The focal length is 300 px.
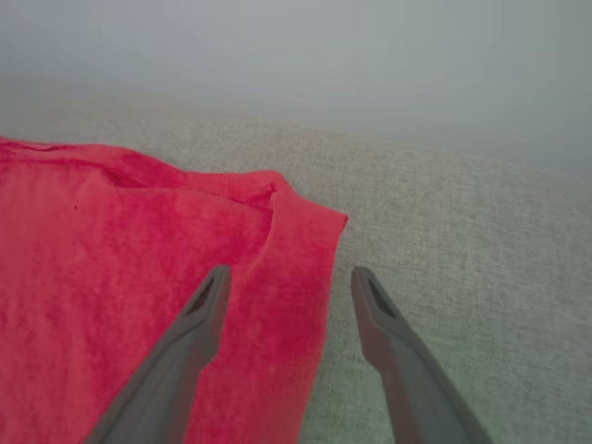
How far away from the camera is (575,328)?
5.45 inches

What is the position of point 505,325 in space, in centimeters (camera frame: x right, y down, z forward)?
(9.3, 4.6, 13.8)

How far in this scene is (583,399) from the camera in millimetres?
126

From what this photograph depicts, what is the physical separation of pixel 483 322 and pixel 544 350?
28 millimetres

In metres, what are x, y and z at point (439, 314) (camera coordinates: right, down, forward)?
(0.064, 0.042, 0.139)

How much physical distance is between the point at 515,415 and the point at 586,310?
63 millimetres

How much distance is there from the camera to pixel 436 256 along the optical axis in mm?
153

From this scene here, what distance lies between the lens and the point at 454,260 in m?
0.152

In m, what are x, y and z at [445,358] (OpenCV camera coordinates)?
(0.063, 0.058, 0.130)

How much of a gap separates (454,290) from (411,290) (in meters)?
0.020

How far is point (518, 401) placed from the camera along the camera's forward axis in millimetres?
124

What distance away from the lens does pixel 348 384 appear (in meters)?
0.124

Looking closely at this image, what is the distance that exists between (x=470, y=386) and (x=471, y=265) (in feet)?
0.179

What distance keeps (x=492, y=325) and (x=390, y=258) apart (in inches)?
2.04

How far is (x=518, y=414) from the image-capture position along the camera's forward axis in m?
0.122

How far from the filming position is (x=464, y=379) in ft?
0.417

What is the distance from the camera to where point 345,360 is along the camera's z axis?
0.422ft
